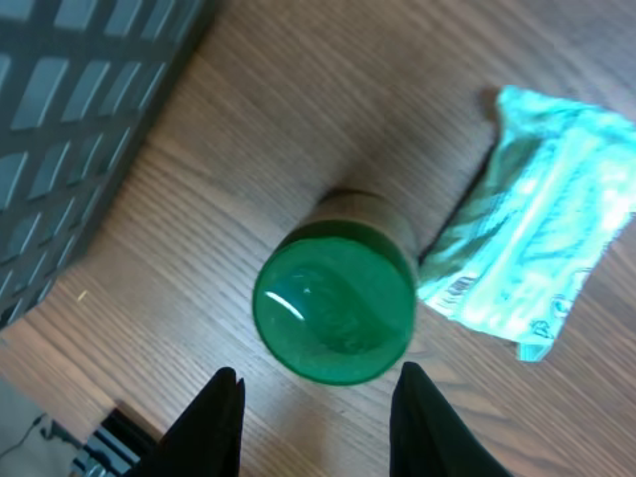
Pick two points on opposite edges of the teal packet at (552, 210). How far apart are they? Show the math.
Actual size ≈ 11.6 cm
Endpoints: (491, 334), (603, 110)
Size in the image = √((603 - 491)² + (334 - 110)²) = 250 px
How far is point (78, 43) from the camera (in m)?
0.13
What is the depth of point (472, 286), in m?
0.21
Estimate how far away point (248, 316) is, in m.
0.28
